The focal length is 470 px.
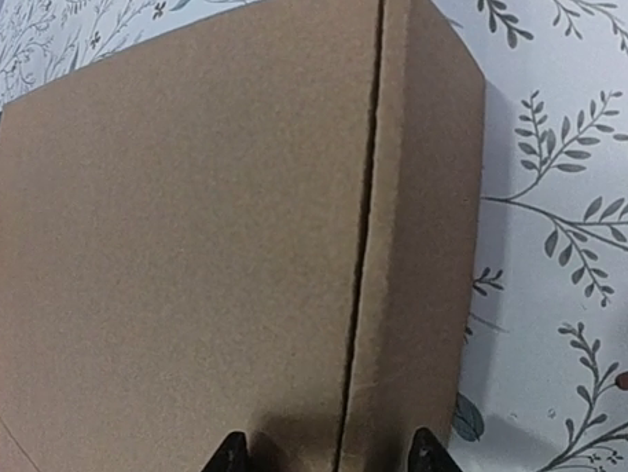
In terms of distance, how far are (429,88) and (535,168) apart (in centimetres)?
5.2

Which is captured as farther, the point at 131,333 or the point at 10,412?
the point at 10,412

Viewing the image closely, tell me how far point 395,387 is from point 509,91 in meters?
0.09

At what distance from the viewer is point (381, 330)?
0.08m

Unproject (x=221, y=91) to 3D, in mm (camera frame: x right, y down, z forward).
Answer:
(-22, -34, 106)

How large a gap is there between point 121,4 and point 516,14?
10.31 inches

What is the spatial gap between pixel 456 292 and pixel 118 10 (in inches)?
11.36

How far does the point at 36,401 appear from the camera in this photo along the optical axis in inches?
6.57

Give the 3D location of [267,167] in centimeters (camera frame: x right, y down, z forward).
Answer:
(-1.0, -1.4, 9.5)

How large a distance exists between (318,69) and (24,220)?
0.16 meters

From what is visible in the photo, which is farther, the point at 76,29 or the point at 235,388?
the point at 76,29

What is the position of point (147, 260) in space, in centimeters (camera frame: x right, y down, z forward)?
(-4.4, 0.7, 11.8)

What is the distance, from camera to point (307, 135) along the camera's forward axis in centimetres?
9.0

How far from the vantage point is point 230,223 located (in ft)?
0.33

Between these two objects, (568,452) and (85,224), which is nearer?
(568,452)

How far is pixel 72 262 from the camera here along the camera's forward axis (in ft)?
0.48

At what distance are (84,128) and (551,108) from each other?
15.3cm

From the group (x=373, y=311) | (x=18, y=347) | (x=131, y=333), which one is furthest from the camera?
(x=18, y=347)

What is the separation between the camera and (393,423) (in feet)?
0.28

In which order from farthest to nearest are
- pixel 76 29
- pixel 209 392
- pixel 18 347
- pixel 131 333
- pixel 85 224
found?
pixel 76 29
pixel 18 347
pixel 85 224
pixel 131 333
pixel 209 392

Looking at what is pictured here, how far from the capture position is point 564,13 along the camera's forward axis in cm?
11.6

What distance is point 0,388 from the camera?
0.20 meters

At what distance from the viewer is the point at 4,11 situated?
513 mm
